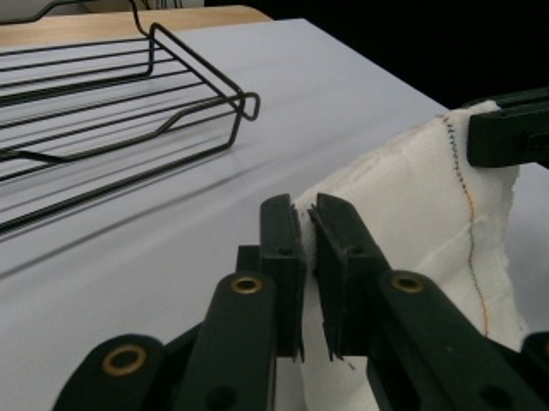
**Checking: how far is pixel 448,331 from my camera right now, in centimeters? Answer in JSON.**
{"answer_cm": 5.6}

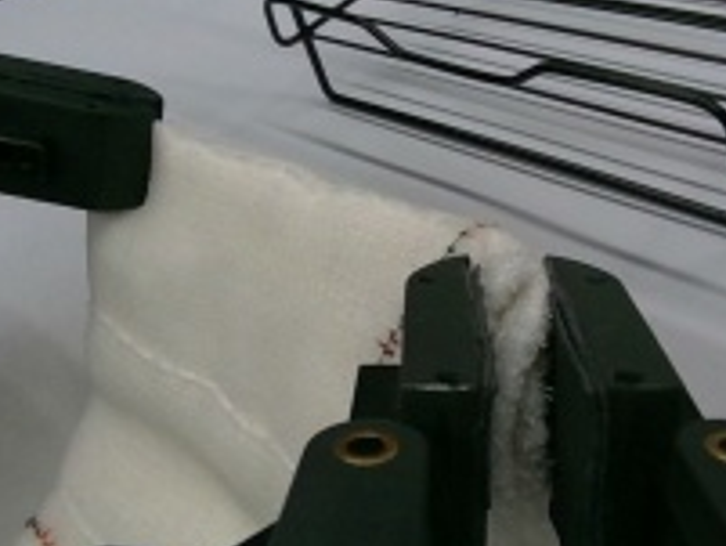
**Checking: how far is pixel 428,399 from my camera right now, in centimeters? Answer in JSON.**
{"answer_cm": 7.6}

